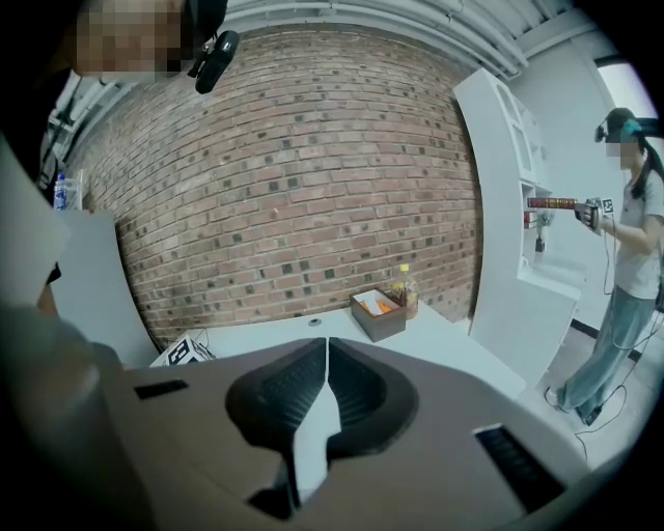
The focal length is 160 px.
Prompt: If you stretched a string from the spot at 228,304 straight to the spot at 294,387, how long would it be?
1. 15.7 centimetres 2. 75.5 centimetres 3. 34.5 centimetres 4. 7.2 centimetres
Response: 2

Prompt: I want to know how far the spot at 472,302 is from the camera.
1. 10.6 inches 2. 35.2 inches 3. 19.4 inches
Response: 2

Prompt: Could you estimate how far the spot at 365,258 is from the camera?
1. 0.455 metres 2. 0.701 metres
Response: 2

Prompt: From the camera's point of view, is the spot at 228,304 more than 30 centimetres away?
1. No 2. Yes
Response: 2

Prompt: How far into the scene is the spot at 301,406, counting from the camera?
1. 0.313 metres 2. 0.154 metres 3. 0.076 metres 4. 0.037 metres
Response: 3

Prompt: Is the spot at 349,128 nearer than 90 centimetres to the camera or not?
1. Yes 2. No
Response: 1

